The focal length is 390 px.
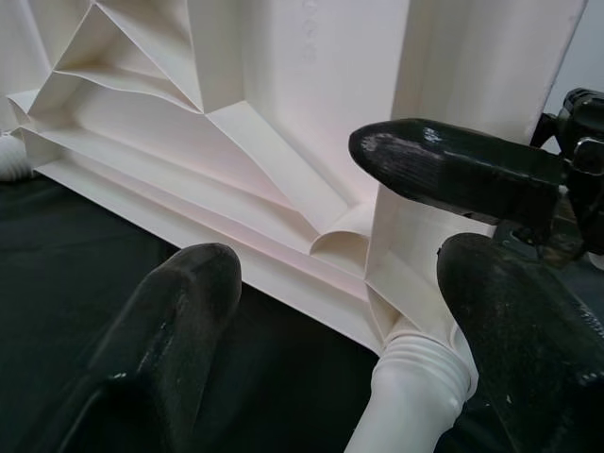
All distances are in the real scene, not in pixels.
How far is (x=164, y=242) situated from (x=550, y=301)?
319mm

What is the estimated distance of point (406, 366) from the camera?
0.699ft

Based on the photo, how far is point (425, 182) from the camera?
5.28 inches

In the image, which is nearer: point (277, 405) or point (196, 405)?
point (196, 405)

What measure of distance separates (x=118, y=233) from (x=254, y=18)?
0.24 meters

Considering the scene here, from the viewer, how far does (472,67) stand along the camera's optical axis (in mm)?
150

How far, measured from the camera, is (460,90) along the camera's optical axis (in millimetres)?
156

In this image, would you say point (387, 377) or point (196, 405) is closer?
point (196, 405)

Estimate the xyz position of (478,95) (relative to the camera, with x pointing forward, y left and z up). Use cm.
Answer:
(15.4, -6.9, 5.2)

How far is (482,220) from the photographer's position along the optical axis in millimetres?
134

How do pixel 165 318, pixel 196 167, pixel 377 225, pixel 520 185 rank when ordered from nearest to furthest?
pixel 165 318, pixel 520 185, pixel 377 225, pixel 196 167

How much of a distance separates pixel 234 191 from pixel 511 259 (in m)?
0.20

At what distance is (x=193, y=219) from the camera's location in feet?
0.87

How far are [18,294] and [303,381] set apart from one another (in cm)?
21.8

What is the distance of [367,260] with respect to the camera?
0.20 m

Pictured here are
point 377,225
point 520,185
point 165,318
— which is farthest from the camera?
point 377,225

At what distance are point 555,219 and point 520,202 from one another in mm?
11

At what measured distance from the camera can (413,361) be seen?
21.4 cm

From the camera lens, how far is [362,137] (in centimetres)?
14.3

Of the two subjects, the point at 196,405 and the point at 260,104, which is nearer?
the point at 196,405

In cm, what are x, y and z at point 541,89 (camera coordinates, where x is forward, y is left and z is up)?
(14.3, -8.8, 5.1)

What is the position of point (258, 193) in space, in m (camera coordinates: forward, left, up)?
(0.250, 0.031, 0.021)

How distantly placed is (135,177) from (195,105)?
0.345 ft
